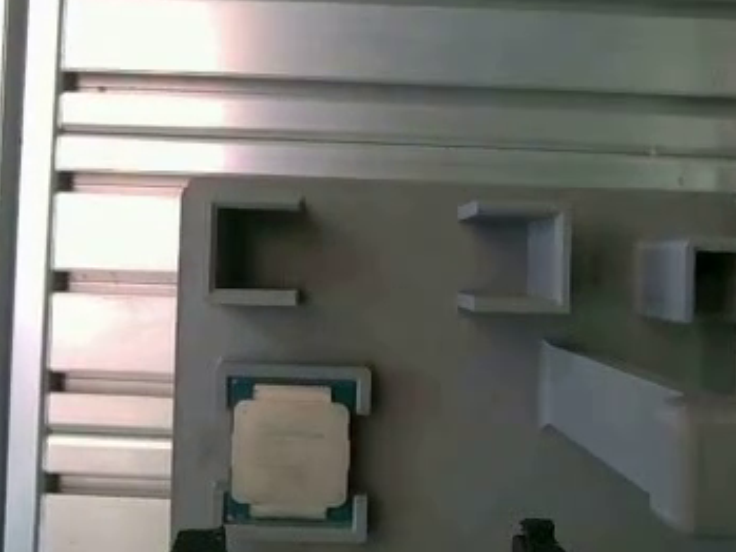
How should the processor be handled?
Hold it gently by its edges.
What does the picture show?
A computer processor sits between raised brackets on a grey plate, with other grey fixtures nearby and a ridged metal surface underneath.
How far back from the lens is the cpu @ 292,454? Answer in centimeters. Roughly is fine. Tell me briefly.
31 cm.
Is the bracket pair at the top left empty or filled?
It is empty, with nothing held between the two brackets.
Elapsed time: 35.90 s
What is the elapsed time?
35.90 s
